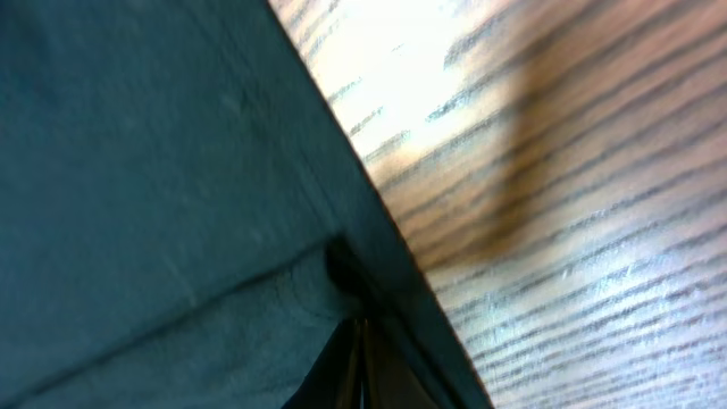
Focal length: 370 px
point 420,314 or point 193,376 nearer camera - Point 420,314.
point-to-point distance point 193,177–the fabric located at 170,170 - 0.9cm.
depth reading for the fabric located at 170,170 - 11.7cm.
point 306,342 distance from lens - 12.5cm.
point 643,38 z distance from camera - 6.9cm.
